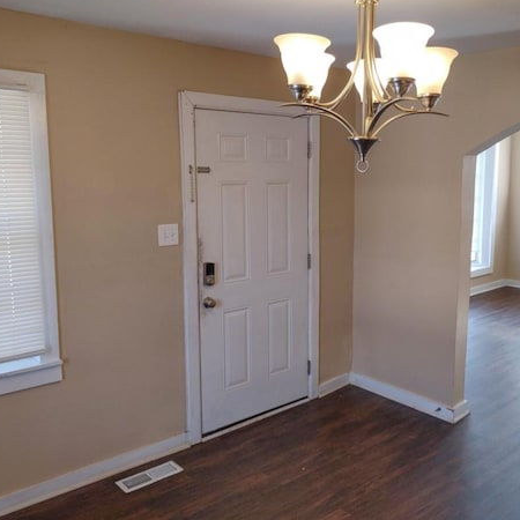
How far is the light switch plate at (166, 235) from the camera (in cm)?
287.9
